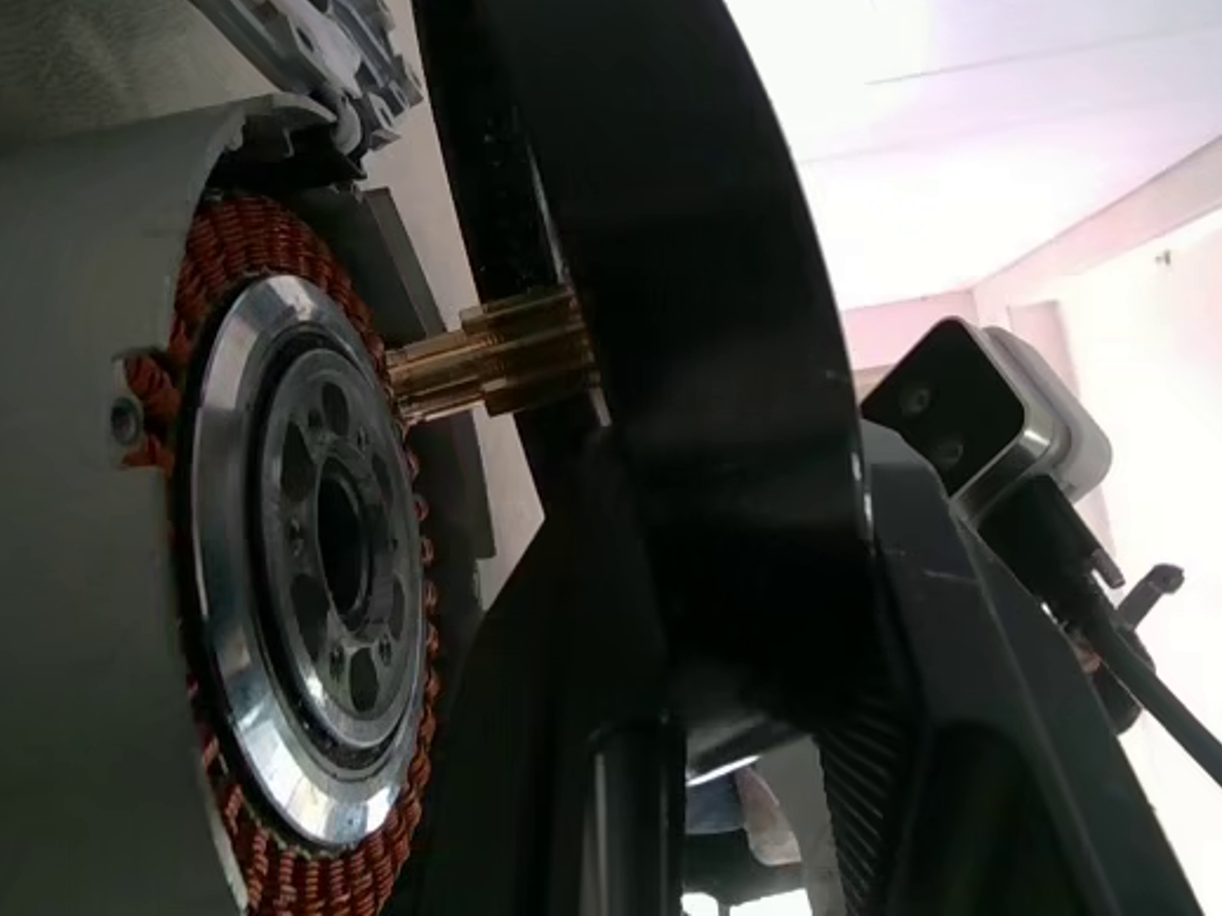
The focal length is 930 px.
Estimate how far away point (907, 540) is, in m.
0.07
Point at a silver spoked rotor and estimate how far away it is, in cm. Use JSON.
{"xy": [300, 481], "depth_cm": 11.0}
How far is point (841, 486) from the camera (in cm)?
6.4
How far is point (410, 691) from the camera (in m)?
0.13
